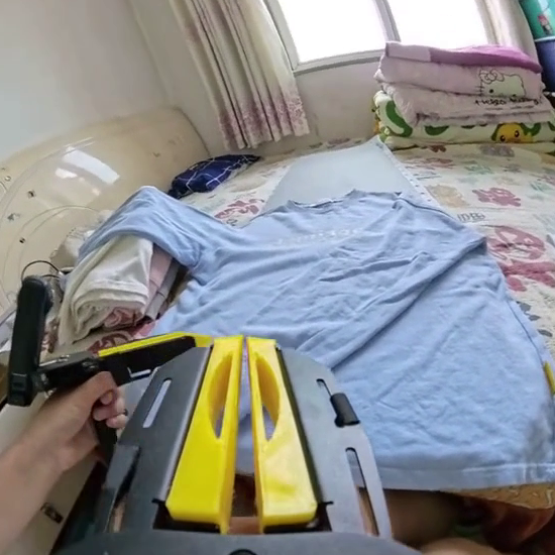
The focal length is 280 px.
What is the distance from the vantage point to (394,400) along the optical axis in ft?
0.881

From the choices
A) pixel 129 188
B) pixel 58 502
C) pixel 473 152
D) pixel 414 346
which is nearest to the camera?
pixel 414 346

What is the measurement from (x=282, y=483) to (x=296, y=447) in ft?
0.038

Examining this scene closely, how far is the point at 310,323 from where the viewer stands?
395 millimetres

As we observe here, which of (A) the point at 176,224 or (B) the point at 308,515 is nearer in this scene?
(B) the point at 308,515

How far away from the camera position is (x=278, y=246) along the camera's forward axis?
0.637 meters

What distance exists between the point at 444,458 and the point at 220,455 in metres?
0.251

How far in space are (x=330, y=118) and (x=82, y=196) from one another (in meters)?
1.644

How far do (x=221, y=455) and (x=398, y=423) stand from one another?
248 mm

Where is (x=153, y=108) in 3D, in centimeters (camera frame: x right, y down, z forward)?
(-86.0, -130.5, 185.4)

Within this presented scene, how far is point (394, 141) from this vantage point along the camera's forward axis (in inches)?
52.00

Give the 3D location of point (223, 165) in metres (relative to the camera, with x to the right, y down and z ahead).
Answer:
(-0.335, -0.739, 1.811)

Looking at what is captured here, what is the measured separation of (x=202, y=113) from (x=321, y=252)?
2.076 metres

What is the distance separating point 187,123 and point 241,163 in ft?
2.328

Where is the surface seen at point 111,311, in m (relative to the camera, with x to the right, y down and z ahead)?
(-0.333, 0.055, 0.509)

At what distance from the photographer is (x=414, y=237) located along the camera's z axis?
0.518m

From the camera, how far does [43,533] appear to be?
38.5cm

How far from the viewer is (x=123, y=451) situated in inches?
2.30

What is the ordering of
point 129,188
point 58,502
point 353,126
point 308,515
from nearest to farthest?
1. point 308,515
2. point 58,502
3. point 129,188
4. point 353,126

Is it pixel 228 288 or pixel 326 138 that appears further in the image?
pixel 326 138

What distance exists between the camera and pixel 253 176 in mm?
1568

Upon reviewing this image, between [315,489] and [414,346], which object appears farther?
[414,346]

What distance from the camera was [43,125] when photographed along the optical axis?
1.096 metres
